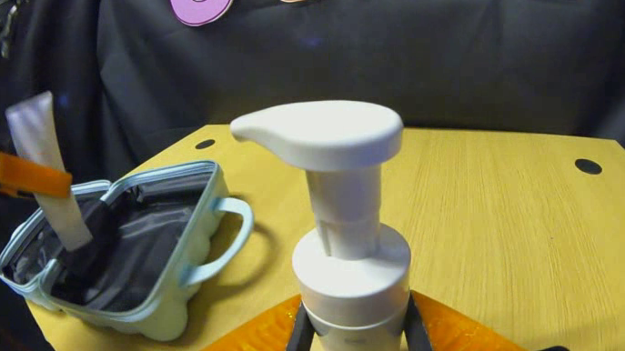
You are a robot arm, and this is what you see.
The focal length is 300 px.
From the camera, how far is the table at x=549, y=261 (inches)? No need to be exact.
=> 9
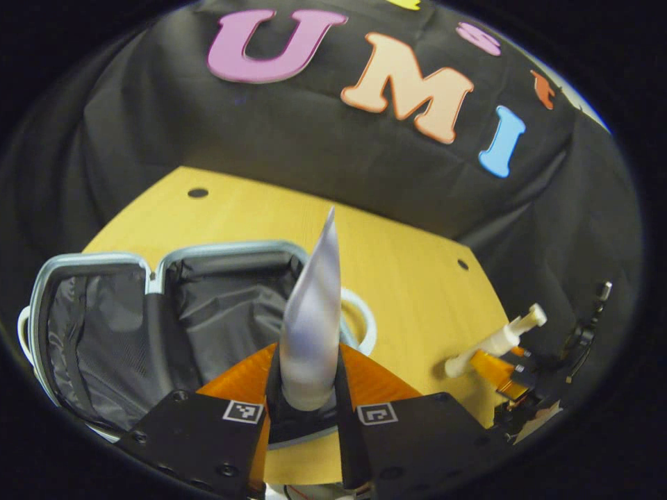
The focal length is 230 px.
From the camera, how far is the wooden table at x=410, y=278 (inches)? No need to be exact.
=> 20
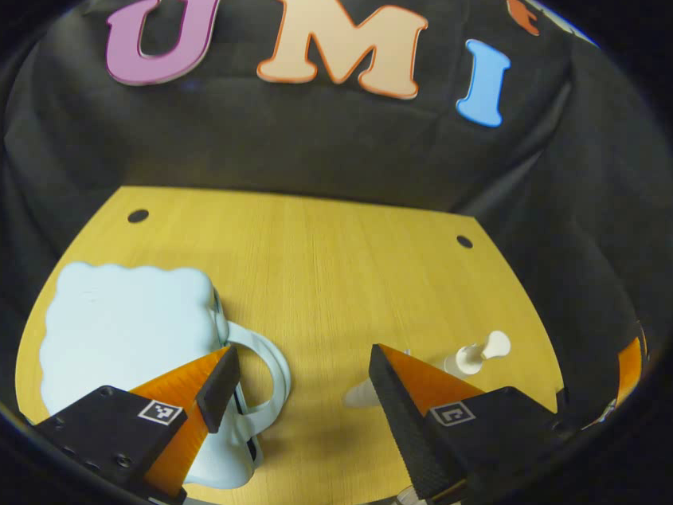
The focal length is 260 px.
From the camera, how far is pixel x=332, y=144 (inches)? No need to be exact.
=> 22
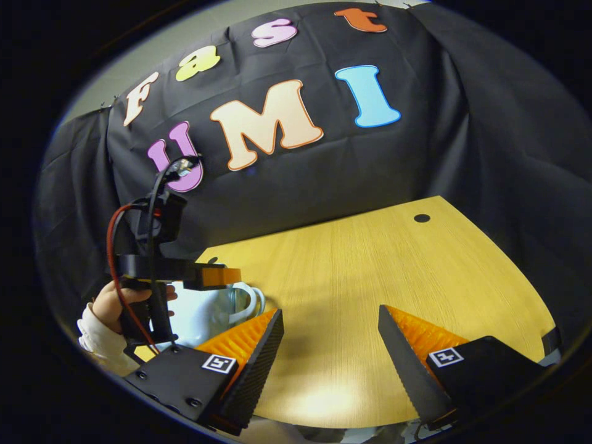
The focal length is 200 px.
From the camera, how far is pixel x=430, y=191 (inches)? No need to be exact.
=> 26
